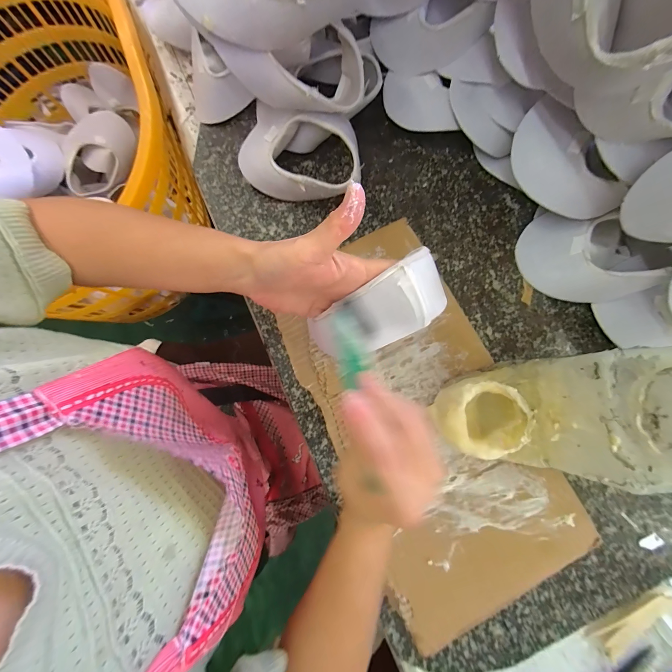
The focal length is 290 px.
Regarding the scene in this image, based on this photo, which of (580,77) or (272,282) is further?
(580,77)

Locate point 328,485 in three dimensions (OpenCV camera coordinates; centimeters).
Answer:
(-0.9, 16.5, 31.8)

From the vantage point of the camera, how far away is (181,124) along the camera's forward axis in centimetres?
42.5

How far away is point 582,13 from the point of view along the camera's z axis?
0.626 ft

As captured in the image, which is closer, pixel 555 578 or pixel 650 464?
pixel 650 464

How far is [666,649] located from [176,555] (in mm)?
498

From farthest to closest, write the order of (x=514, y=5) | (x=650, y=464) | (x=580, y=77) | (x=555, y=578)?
(x=555, y=578), (x=514, y=5), (x=580, y=77), (x=650, y=464)

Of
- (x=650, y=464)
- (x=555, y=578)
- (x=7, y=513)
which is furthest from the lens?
(x=555, y=578)

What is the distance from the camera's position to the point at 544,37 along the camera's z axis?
0.761ft

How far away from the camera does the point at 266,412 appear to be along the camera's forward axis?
419 mm

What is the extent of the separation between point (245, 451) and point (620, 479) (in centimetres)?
34.7

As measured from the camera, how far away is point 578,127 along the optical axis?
29.2 cm

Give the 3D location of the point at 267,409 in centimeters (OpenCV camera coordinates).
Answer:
(-9.9, 10.7, 41.8)

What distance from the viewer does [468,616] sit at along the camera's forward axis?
287mm

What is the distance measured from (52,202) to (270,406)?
1.020 feet

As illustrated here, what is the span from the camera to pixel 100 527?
0.557 feet

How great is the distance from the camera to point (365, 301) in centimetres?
22.5

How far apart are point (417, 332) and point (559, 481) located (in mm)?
217

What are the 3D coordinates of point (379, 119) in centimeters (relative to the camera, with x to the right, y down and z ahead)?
(6.0, -29.9, 39.8)

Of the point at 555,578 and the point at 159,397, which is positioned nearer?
the point at 159,397

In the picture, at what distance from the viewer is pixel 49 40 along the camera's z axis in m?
0.554

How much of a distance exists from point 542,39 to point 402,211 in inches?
7.10

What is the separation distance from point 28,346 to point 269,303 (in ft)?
0.549
